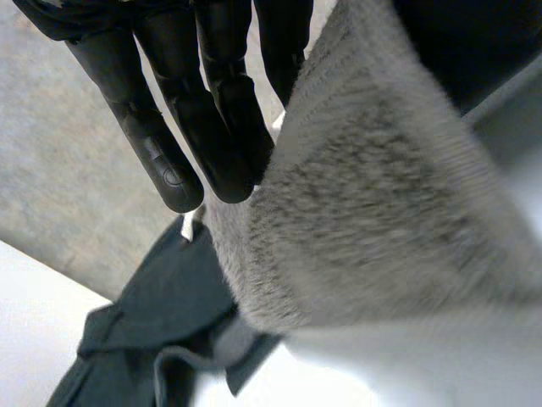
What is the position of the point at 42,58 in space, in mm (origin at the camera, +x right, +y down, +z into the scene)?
(-364, -236, 524)

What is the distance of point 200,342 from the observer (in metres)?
0.24

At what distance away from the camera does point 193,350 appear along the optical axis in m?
0.24

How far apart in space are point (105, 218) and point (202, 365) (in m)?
0.47

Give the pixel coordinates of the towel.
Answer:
(364, 212)

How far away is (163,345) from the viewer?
0.24 m

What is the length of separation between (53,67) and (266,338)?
22.30 inches

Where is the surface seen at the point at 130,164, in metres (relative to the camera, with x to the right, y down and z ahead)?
(-0.255, -0.075, 0.599)

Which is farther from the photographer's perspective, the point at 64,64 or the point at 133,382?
the point at 64,64

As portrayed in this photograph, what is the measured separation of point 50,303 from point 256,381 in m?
0.49

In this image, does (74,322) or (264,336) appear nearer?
(264,336)

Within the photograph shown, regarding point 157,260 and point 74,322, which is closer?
point 157,260

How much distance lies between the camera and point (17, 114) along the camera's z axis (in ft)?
1.74

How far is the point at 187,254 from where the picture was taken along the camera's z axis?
30.7 cm

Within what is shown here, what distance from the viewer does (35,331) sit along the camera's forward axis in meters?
0.49

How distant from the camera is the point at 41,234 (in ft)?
1.89

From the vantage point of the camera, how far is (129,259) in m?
0.64

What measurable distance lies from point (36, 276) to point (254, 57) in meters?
0.55
